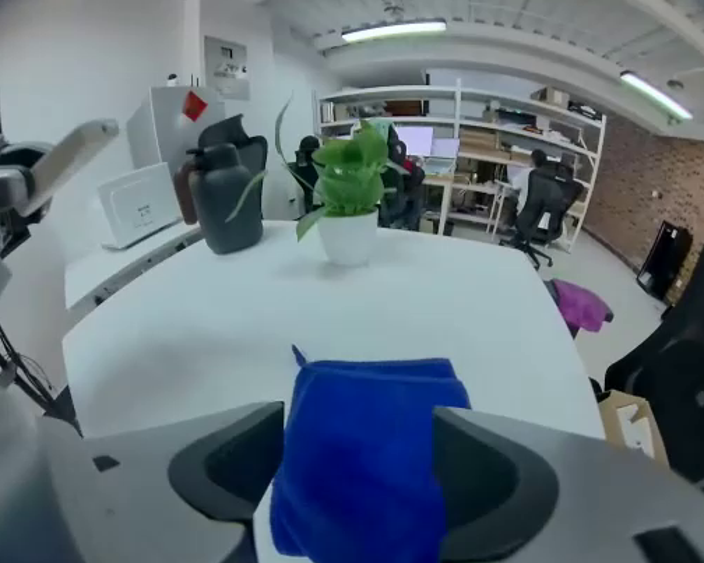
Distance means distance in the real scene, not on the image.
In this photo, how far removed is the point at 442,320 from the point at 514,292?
0.145 m

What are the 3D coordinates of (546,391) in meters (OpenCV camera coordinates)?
(0.179, 0.097, 0.134)

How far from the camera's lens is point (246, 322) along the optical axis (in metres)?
0.237

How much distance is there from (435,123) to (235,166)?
9.765 ft

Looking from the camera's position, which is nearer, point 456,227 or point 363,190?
point 363,190

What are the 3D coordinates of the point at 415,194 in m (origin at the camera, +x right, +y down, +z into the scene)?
(0.572, -0.799, 1.834)

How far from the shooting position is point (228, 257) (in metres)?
0.405

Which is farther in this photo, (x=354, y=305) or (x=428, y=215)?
(x=428, y=215)

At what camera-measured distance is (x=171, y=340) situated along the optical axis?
212 mm

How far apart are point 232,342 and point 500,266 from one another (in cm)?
42.4

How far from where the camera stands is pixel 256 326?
230 millimetres

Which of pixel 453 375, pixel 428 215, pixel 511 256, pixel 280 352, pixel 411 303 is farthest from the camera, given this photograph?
pixel 428 215

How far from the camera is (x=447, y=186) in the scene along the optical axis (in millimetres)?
1776

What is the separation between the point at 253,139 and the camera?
3.100 feet

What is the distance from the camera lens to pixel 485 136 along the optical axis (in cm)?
209.2

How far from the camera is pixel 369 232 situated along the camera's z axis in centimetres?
30.0

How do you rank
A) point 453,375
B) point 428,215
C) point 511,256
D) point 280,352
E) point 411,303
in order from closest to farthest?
point 453,375
point 280,352
point 411,303
point 511,256
point 428,215

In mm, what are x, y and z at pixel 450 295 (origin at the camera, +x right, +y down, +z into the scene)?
(131, 17, 265)

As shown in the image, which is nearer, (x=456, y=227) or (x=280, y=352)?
(x=280, y=352)

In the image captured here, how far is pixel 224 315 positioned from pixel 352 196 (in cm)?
23.0

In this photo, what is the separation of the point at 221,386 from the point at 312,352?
9.2 centimetres

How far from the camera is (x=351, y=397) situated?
5.56 inches

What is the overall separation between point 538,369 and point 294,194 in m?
3.032
